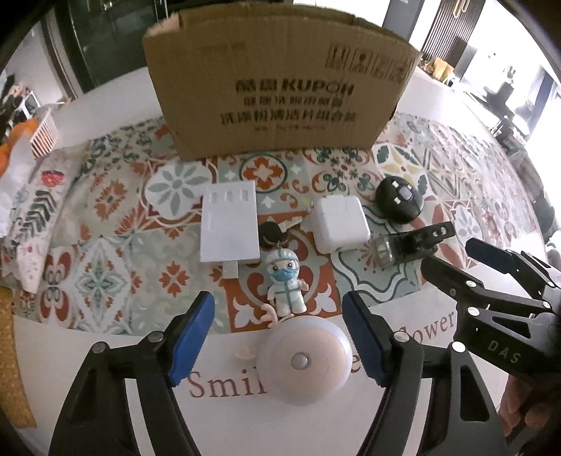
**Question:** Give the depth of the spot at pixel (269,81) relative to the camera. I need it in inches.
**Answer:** I'd say 5.5 inches.

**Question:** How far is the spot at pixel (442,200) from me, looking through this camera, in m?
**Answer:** The spot at pixel (442,200) sits about 0.229 metres away.

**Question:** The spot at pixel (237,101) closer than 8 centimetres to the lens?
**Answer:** No

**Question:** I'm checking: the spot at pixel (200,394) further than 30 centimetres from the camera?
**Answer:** No

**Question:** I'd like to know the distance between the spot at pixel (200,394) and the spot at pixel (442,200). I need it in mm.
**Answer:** About 354 millimetres, straight-line.

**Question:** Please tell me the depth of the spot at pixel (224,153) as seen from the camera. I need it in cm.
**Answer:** 21.5 centimetres.

